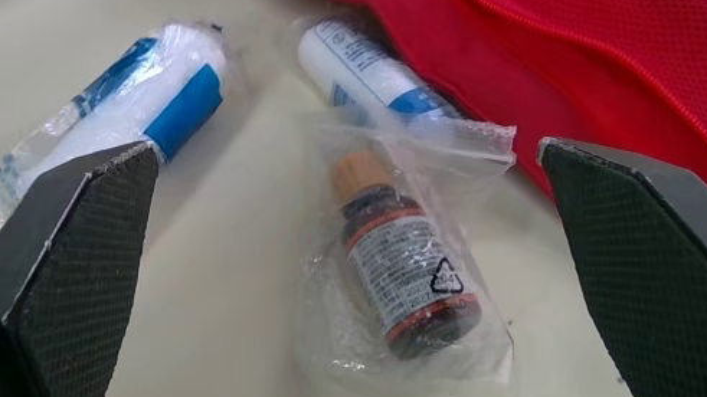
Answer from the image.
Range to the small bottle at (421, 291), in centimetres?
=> around 15.6 cm
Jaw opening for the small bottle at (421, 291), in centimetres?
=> around 2.7 cm
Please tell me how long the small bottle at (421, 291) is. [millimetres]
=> around 68 mm
